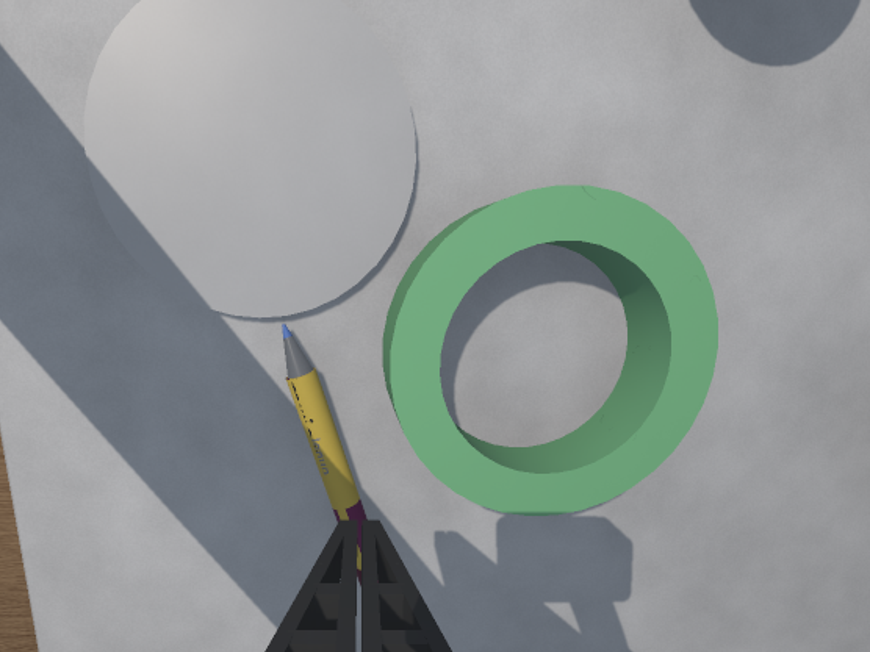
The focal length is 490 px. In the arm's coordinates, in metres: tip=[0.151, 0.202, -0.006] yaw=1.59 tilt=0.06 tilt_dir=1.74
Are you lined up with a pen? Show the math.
Pen: at (323, 438)
Where the gripper would land: (346, 409)
Offset right in the image ≈ -0.008 m
Offset up in the image ≈ -0.007 m
Image right, in the arm's axes = (cos(yaw), sin(yaw)) = (cos(1.59), sin(1.59)) = (-0.019, 1.000)
Image up, in the arm's axes = (-sin(yaw), cos(yaw)) = (-1.000, -0.019)
Move = offset right × image right + offset up × image up = -0.008 × (-0.019, 1.000) + (-0.007) × (-1.000, -0.019) = (0.007, -0.008) m
Goal = tip + move = (0.151, 0.202) + (0.007, -0.008) = (0.158, 0.194) m
Distance to move = √(0.007² + (-0.008)²) = 0.011 m
Lined up (within 0.02 m)? 0.011 < 0.02, so yes
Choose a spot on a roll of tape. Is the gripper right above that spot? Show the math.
Roll of tape: at (645, 382)
Where the gripper would land: (346, 409)
Offset right in the image ≈ 0.103 m
Offset up in the image ≈ 0.014 m
Image right, in the arm's axes = (cos(yaw), sin(yaw)) = (cos(1.59), sin(1.59)) = (-0.019, 1.000)
Image up, in the arm's axes = (-sin(yaw), cos(yaw)) = (-1.000, -0.019)
Move = offset right × image right + offset up × image up = 0.103 × (-0.019, 1.000) + 0.014 × (-1.000, -0.019) = (-0.016, 0.103) m
Goal = tip + move = (0.151, 0.202) + (-0.016, 0.103) = (0.135, 0.305) m
Distance to move = √((-0.016)² + 0.103²) = 0.104 m
Lined up (within 0.02 m)? 0.104 ≥ 0.02, so no
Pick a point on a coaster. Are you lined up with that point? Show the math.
Coaster: at (251, 149)
Where the gripper would land: (346, 409)
Offset right in the image ≈ -0.030 m
Offset up in the image ≈ 0.088 m
Image right, in the arm's axes = (cos(yaw), sin(yaw)) = (cos(1.59), sin(1.59)) = (-0.019, 1.000)
Image up, in the arm's axes = (-sin(yaw), cos(yaw)) = (-1.000, -0.019)
Move = offset right × image right + offset up × image up = -0.030 × (-0.019, 1.000) + 0.088 × (-1.000, -0.019) = (-0.087, -0.032) m
Goal = tip + move = (0.151, 0.202) + (-0.087, -0.032) = (0.064, 0.170) m
Distance to move = √((-0.087)² + (-0.032)²) = 0.093 m
Lined up (within 0.02 m)? 0.093 ≥ 0.02, so no
